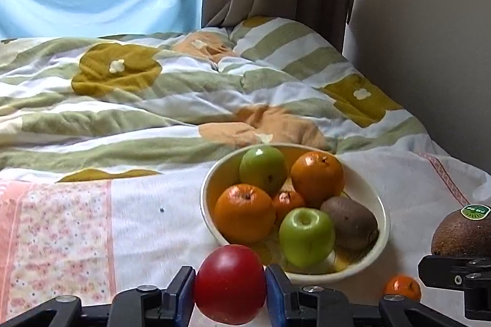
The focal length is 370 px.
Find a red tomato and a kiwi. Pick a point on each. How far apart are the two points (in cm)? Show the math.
Red tomato: pixel (230, 289), depth ≈ 13.5 cm
Kiwi: pixel (354, 222), depth ≈ 34.8 cm
Gap across the image ≈ 12.1 cm
Depth gap = 34.8 - 13.5 = 21.3 cm
Straight-line distance = sqrt(gap across the image^2 + depth gap^2) = sqrt(12.1^2 + 21.3^2) = 24.5 cm
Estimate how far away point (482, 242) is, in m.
0.175
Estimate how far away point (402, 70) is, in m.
1.167
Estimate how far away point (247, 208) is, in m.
0.342
